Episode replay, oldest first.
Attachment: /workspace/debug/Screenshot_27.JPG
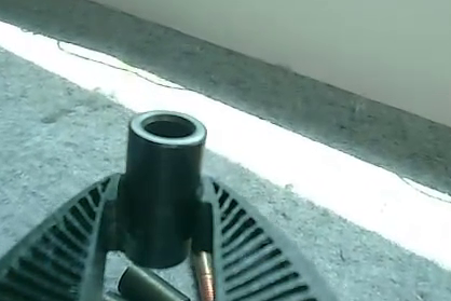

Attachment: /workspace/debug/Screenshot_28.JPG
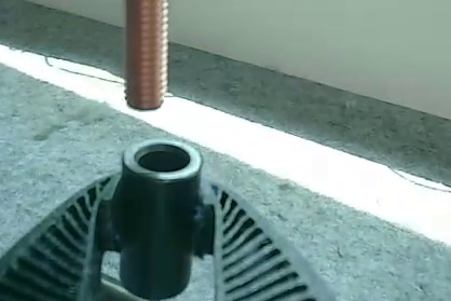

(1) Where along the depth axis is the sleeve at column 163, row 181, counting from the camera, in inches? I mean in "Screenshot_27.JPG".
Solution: From where the picture was taken, the sleeve at column 163, row 181 is about 4.5 inches away.
